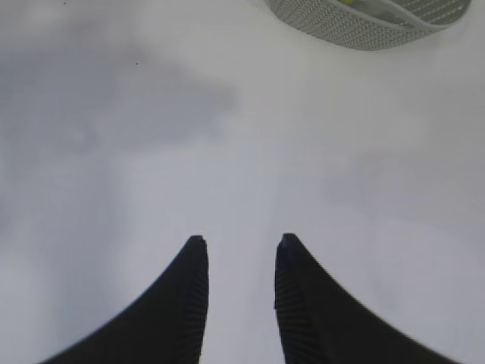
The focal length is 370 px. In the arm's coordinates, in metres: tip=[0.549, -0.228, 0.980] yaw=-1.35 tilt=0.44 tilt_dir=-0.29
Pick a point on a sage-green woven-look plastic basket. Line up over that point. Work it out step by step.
Sage-green woven-look plastic basket: at (402, 22)
Where the gripper would land: (184, 189)
Gap right in the image: about 0.149 m
Gap up in the image: about 0.122 m
Image right, in the arm's axes = (cos(yaw), sin(yaw)) = (cos(-1.35), sin(-1.35)) = (0.219, -0.976)
Image up, in the arm's axes = (-sin(yaw), cos(yaw)) = (0.976, 0.219)
Move = gap right * image right + gap up * image up = 0.149 * (0.219, -0.976) + 0.122 * (0.976, 0.219) = (0.152, -0.119) m
Target = tip + move = (0.549, -0.228) + (0.152, -0.119) = (0.701, -0.347) m
Distance to move = sqrt(0.152^2 + (-0.119)^2) = 0.193 m
Already lined up (within 0.02 m)? 0.193 >= 0.02, so no
